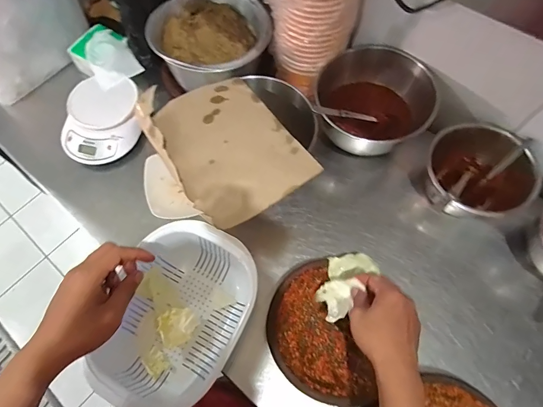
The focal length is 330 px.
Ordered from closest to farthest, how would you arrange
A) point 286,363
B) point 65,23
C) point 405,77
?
point 286,363
point 405,77
point 65,23

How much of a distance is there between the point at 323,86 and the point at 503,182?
367mm

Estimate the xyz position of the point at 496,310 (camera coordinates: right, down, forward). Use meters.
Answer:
(0.354, 0.171, 0.541)

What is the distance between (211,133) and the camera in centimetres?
54.1

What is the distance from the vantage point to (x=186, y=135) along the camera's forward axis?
0.536m

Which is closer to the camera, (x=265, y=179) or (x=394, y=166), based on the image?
(x=265, y=179)

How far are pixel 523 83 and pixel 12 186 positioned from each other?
6.362ft

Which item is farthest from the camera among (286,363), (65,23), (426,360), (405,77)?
(65,23)

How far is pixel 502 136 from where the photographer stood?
22.85 inches

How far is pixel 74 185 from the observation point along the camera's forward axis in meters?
0.630

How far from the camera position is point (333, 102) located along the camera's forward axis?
0.671 metres

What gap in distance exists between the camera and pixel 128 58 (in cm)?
67.1

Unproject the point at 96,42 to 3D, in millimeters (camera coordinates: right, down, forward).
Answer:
(-364, -333, 668)

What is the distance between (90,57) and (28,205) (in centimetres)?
121.6

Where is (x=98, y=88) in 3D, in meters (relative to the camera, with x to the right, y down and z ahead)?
(-0.350, -0.231, 0.648)

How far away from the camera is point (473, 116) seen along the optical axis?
626 mm

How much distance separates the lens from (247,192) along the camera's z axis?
49.9 cm

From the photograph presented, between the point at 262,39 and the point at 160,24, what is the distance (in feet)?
0.688

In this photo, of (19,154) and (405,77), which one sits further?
(19,154)

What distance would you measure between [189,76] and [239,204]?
1.136 feet

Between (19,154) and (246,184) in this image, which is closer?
(246,184)

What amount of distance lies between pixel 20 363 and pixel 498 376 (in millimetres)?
629

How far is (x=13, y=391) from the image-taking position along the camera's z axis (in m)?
0.286
